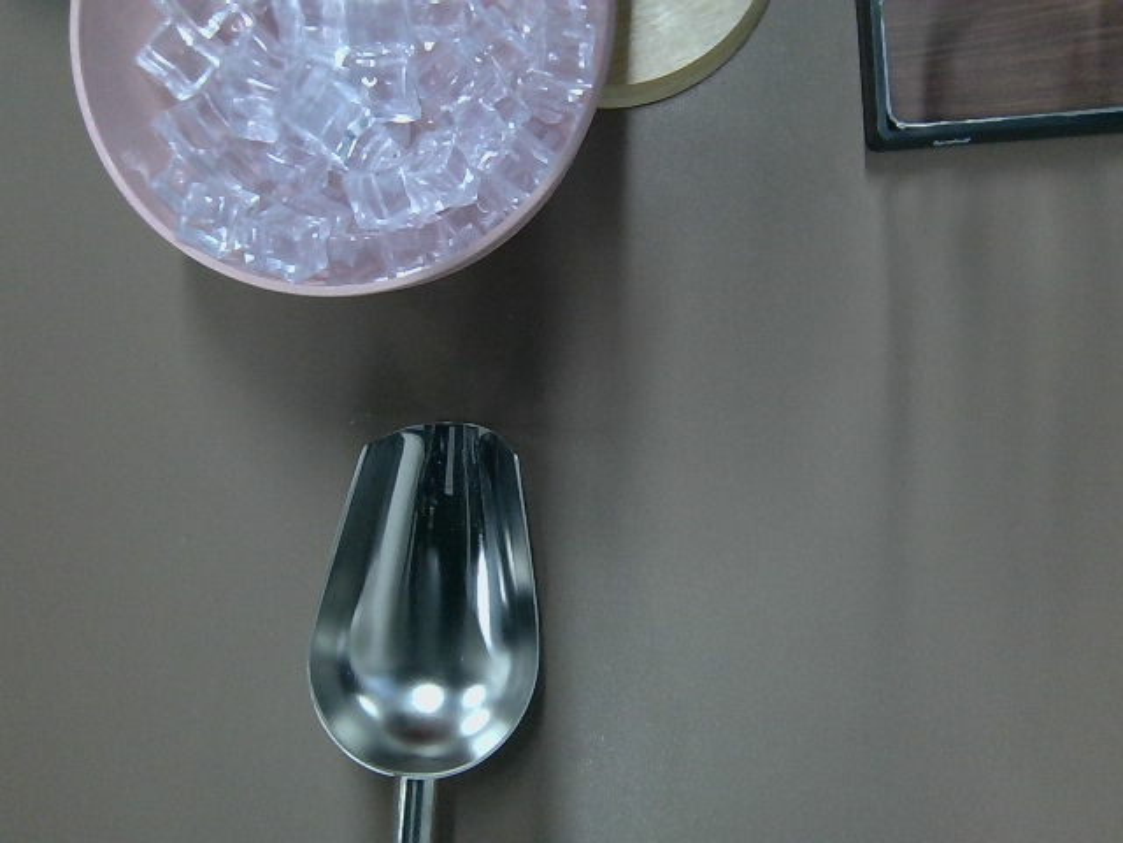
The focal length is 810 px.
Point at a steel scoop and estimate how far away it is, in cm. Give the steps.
Location: (427, 606)
Edges: (314, 632), (539, 632)
Apparent size = 539 - 314 = 225 px
Actual size: about 9.6 cm
Distance = focal length * actual size / apparent size = 810 * 9.6 / 225 = 34.6 cm
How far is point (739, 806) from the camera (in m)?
0.364
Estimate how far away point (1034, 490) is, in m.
0.355
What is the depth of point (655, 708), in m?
0.368
